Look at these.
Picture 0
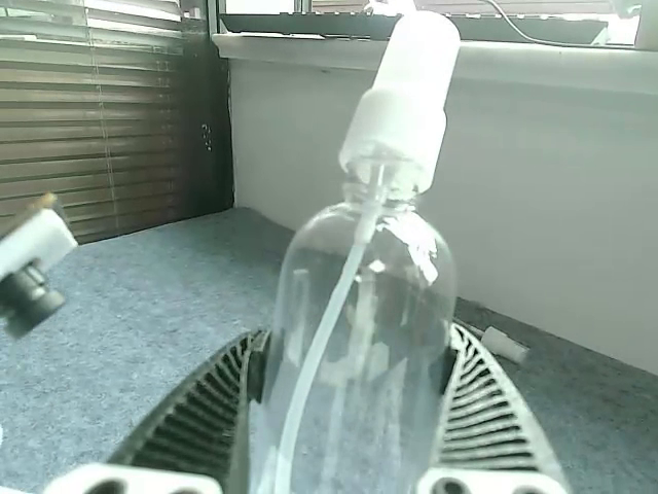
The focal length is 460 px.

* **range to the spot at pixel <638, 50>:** 377 millimetres.
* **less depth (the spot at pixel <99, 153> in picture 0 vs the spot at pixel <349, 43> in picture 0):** The spot at pixel <349, 43> in picture 0.
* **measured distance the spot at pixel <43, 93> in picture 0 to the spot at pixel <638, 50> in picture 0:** 654 millimetres.
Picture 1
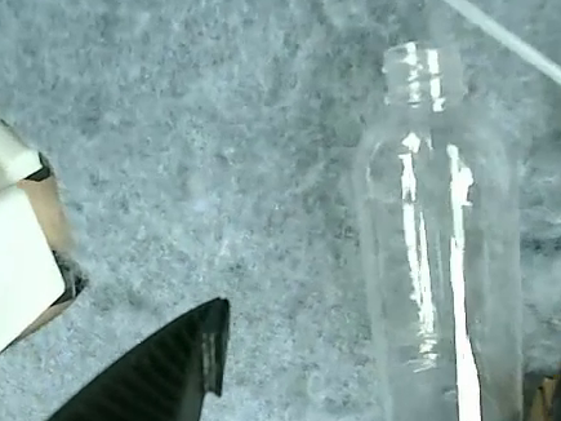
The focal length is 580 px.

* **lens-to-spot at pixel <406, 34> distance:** 157 millimetres.
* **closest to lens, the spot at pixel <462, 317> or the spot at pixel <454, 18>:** The spot at pixel <454, 18>.
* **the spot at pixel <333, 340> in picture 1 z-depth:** 208 millimetres.
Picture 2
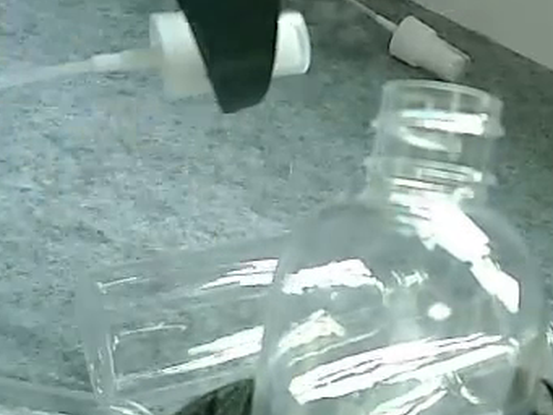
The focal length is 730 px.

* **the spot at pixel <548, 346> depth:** 256 millimetres.
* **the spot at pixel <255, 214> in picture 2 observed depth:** 288 millimetres.
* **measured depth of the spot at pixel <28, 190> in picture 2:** 279 millimetres.
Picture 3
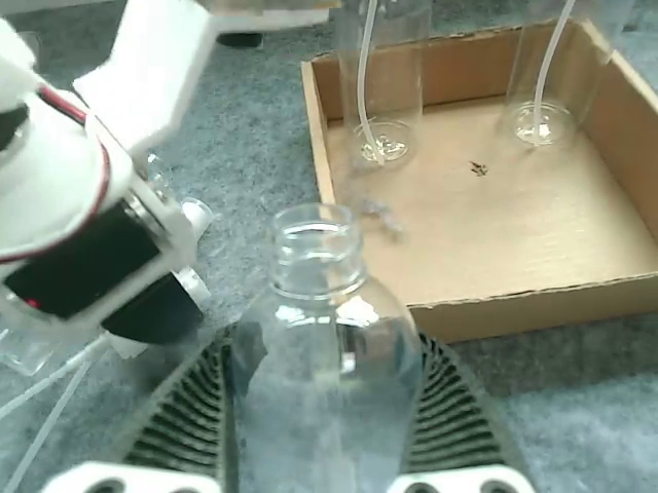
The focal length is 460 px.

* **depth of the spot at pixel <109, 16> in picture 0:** 613 millimetres.
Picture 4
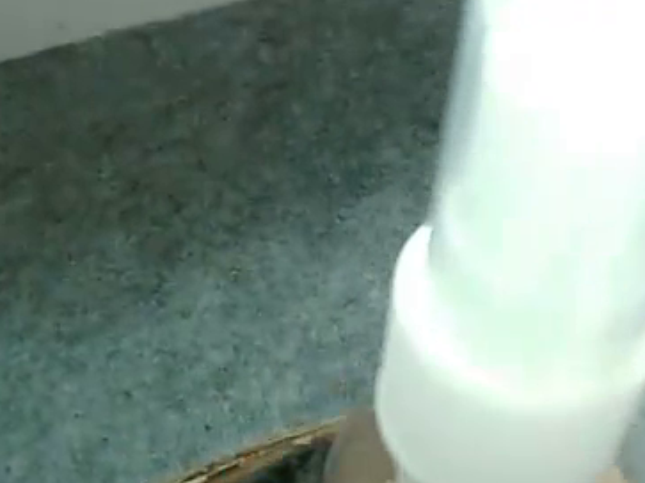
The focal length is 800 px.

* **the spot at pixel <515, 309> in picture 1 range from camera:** 182 millimetres.
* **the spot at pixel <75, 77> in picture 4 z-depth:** 276 millimetres.
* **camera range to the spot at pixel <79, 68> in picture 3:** 333 millimetres.
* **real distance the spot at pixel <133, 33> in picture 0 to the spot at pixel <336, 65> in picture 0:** 302 millimetres.
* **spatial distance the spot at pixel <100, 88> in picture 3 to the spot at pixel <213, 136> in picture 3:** 129 millimetres.
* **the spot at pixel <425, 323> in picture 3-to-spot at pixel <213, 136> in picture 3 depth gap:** 108 millimetres.
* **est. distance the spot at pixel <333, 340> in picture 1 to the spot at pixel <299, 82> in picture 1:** 93 millimetres.
